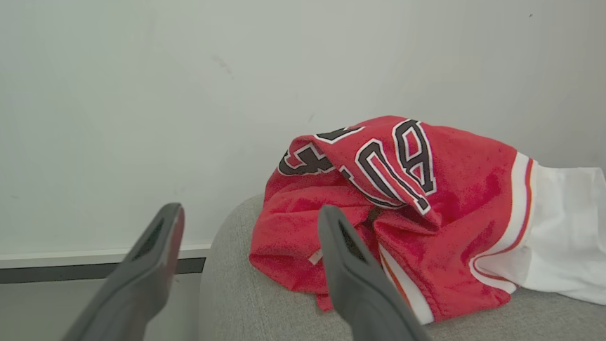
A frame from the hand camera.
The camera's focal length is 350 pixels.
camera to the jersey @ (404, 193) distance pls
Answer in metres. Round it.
Around 0.23 m.
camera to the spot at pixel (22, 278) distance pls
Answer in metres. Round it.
Around 0.58 m.
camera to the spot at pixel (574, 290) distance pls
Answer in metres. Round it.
Around 0.25 m.
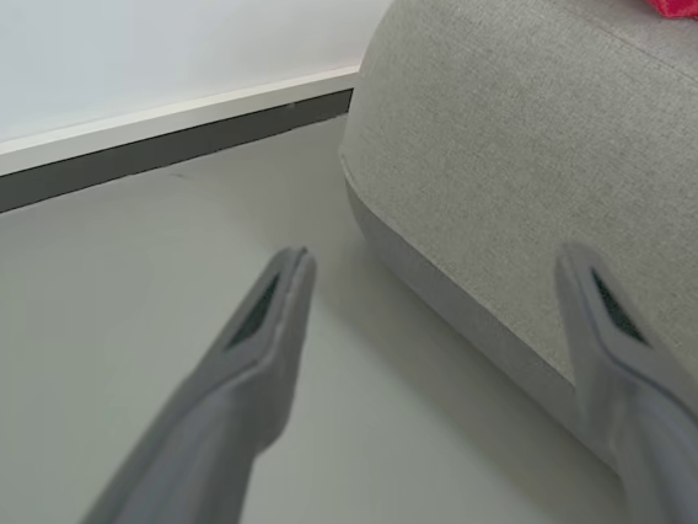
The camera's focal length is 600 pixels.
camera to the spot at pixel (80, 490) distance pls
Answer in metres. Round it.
Around 0.42 m.
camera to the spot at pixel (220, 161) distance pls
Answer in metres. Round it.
Around 0.69 m.
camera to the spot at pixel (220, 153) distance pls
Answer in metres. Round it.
Around 0.70 m.
